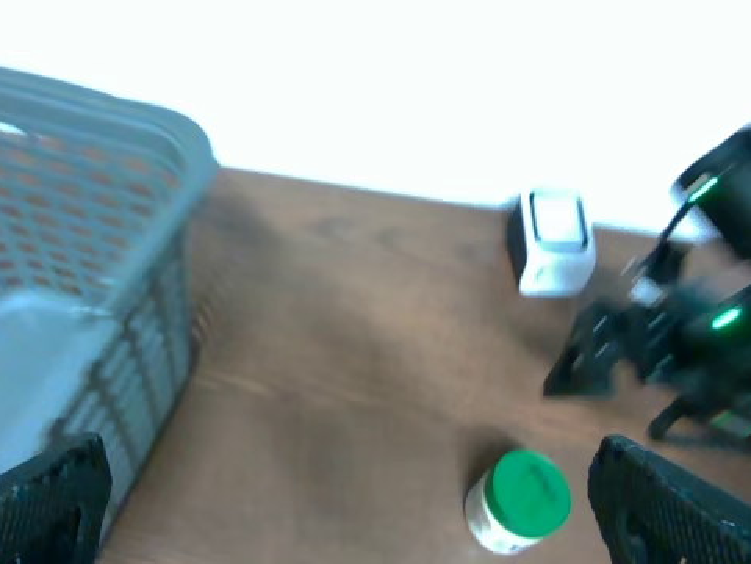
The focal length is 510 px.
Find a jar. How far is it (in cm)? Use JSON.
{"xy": [521, 500], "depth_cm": 41.0}
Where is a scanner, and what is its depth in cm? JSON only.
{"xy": [554, 243], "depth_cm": 62.4}
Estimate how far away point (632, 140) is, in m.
0.65
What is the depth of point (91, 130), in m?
0.38
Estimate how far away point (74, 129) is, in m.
0.38
